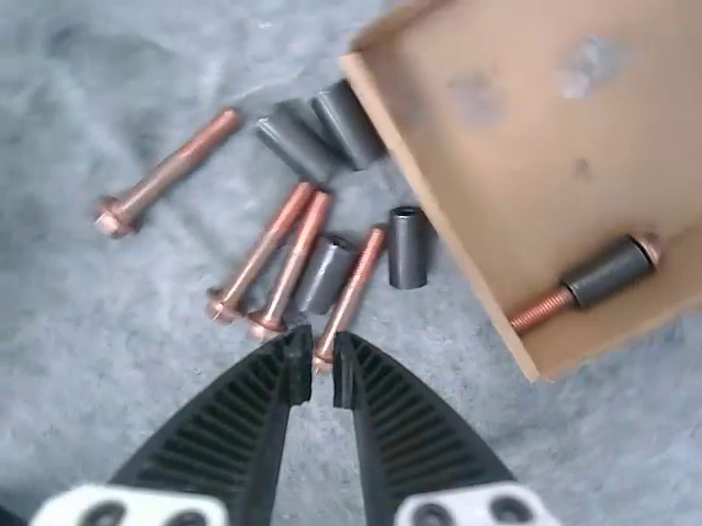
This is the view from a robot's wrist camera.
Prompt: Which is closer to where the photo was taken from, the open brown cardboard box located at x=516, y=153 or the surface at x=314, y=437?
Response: the open brown cardboard box located at x=516, y=153

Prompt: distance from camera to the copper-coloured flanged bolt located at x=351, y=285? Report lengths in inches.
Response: 9.3 in

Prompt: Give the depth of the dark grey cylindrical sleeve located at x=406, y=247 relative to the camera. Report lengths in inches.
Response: 8.9 in

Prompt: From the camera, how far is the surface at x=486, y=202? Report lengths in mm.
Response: 235 mm

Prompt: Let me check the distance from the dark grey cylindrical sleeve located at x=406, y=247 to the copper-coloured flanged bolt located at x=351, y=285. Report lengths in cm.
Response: 3.2 cm

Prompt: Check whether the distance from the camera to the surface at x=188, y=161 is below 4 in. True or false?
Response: false

